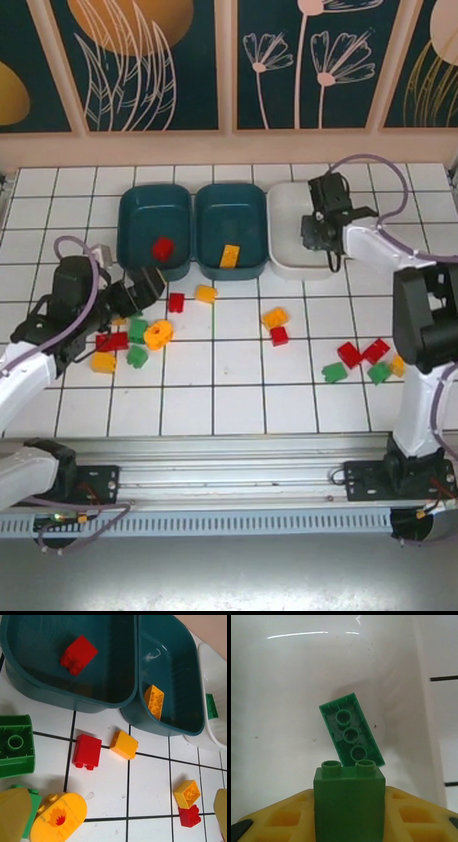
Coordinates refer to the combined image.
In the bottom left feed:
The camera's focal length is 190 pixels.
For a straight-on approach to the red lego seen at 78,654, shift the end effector 58mm to the left and 52mm up.
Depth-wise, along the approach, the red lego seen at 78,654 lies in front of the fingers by 204mm.
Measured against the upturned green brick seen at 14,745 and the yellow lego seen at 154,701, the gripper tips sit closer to the upturned green brick.
